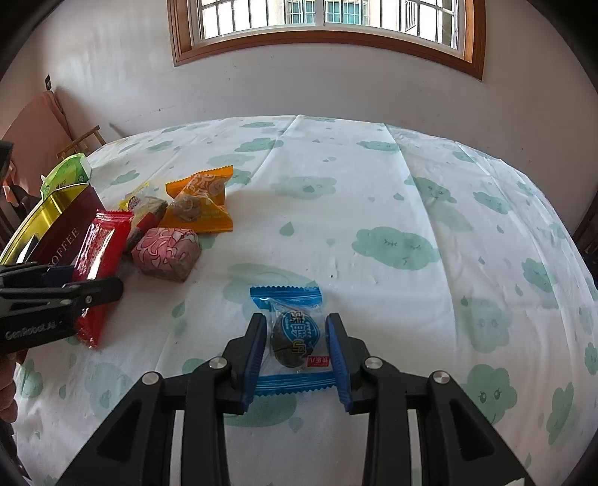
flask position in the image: No flask in this image
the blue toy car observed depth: Blue toy car not visible
